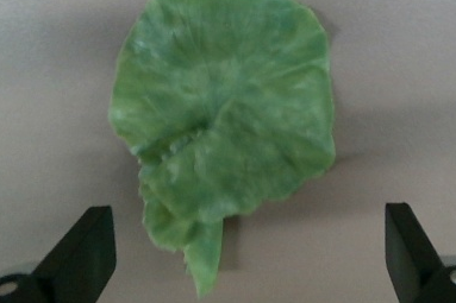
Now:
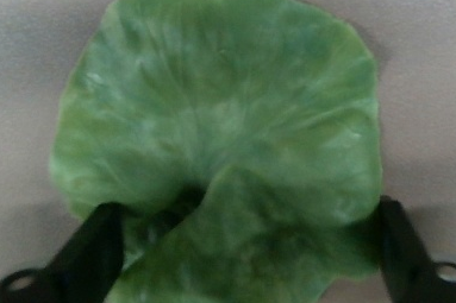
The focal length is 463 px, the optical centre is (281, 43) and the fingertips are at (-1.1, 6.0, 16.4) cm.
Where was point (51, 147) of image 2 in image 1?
[109, 88]
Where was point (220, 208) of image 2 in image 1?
[224, 128]
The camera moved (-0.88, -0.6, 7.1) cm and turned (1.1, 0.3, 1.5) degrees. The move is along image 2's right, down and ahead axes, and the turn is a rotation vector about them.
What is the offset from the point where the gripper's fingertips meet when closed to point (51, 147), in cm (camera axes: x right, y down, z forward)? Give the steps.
Match in image 1: (109, 88)
Lens distortion: small
Corrected for the turn = (109, 88) rotated by (-1.1, -0.3, -1.5) degrees = (107, 102)
Disparity in x = 107 - 51 = 56 px
Pixels from centre = 107 - 281 = -174 px
Depth = (focal length * move right - pixels from centre * move ahead) / disparity = (463 * (-0.88) - (-174) * 7.1) / 56 = (-407.44 - (-1235.4)) / 56 = 827.96 / 56 = 14.8 cm
Right of the camera = (x - centre x) * depth / focal length = (51 - 281) * 14.8 / 463 = -7.4 cm
Down from the camera = (y - centre y) * depth / focal length = (147 - 43) * 14.8 / 463 = 3.3 cm
Offset = (right, down, depth) - fingertips = (-7.4, 3.3, 14.8) - (-1.1, 6.0, 16.4) = (-6.3, -2.7, -1.6) cm
Would closing now pinch that exact spot? no
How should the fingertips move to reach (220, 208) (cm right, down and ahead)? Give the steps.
Match in image 1: (224, 128)
Lens distortion: small
Corrected for the turn = (224, 128) rotated by (-1.1, -0.3, -1.5) degrees = (224, 139)
Disparity in y = 139 - 208 = -69 px
Pixels from centre = 139 - 43 = 96 px
Depth = (focal length * move down - pixels from centre * move ahead) / disparity = (463 * (-0.6) - 96 * 7.1) / (-69) = (-277.8 - 681.6) / (-69) = -959.4 / (-69) = 13.9 cm
Right of the camera = (x - centre x) * depth / focal length = (220 - 281) * 13.9 / 463 = -1.8 cm
Down from the camera = (y - centre y) * depth / focal length = (208 - 43) * 13.9 / 463 = 5.0 cm
Offset = (right, down, depth) - fingertips = (-1.8, 5.0, 13.9) - (-1.1, 6.0, 16.4) = (-0.7, -1.0, -2.5) cm
Would closing now pinch that exact spot? maybe
